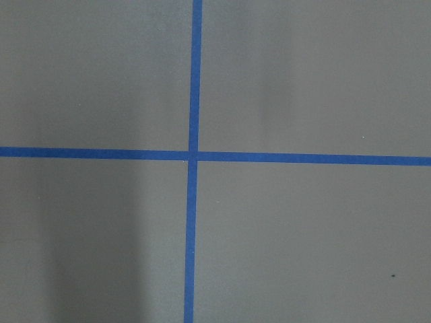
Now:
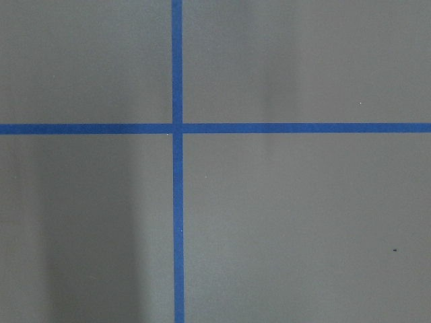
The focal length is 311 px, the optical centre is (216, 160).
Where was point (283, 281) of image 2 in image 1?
[287, 303]
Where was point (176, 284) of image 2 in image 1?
[185, 303]
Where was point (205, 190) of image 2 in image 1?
[217, 215]
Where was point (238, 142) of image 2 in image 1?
[248, 170]
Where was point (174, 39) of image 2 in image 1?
[192, 73]
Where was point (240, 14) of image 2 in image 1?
[254, 52]
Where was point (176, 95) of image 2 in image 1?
[193, 125]
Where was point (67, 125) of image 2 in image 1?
[89, 150]
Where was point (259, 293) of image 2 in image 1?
[264, 314]
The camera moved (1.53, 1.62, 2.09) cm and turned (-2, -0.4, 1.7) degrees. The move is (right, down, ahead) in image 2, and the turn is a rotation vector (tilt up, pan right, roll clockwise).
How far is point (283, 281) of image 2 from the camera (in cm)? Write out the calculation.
Same point in image 1: (287, 303)
Lens distortion: small
With the camera's turn undone = (287, 303) rotated by (2, 0.4, -1.7) degrees = (292, 288)
Disparity in x = 292 − 283 = 9 px, too small to triangulate
Depth by eye ≈ 32.4 cm
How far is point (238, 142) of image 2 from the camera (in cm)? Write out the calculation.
Same point in image 1: (248, 170)
Lens distortion: small
With the camera's turn undone = (248, 170) rotated by (2, 0.4, -1.7) degrees = (250, 158)
Disparity in y = 158 − 142 = 16 px
Pixels from centre = 158 − 160 = -2 px
Depth = (focal length × move down − pixels from centre × move ahead) / disparity = (311 × 1.62 − (-2) × 2.09) / 16 = (503.82 − (-4.18)) / 16 = 508 / 16 = 31.8 cm
